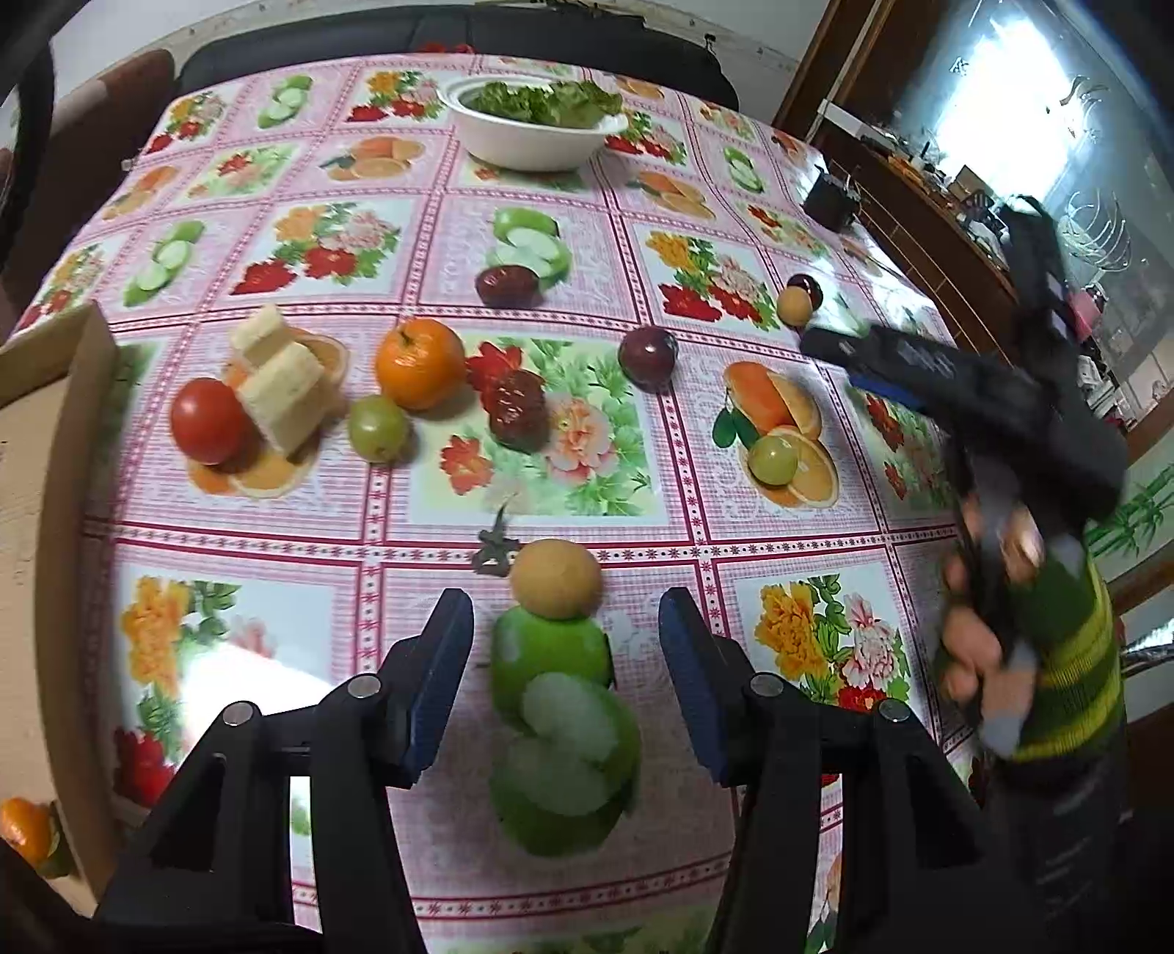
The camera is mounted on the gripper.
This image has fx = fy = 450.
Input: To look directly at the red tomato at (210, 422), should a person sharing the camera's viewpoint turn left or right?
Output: left
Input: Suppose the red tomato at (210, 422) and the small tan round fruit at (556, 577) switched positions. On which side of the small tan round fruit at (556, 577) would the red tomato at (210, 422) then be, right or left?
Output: right
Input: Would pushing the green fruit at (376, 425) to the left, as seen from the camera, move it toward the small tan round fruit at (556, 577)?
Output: no
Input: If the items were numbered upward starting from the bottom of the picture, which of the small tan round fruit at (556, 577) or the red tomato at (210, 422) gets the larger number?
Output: the red tomato
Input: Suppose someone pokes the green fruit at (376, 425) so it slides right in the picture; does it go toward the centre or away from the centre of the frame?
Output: toward the centre
